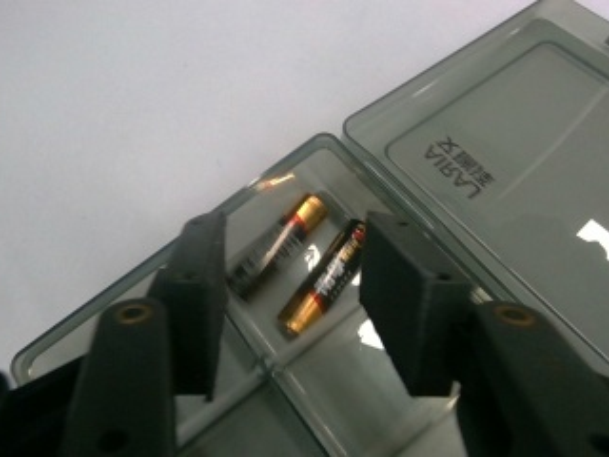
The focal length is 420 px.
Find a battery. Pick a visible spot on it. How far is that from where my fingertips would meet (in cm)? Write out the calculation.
Where the fingertips would meet: at (289, 252), depth ≈ 11.2 cm
Battery: at (322, 286), depth ≈ 15.7 cm
Forward = object depth − fingertip depth = 15.7 − 11.2 = 4.5 cm
Right of the fingertips ≈ 1.6 cm
Down from the fingertips ≈ 1.6 cm
Total distance = √(forward² + right² + down²) = √(4.5² + 1.6² + 1.6²) = 5.0 cm
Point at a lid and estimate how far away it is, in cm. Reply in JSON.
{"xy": [512, 139], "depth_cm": 17.4}
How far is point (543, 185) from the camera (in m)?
0.17
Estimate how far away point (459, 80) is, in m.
0.18
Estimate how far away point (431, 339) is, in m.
0.08
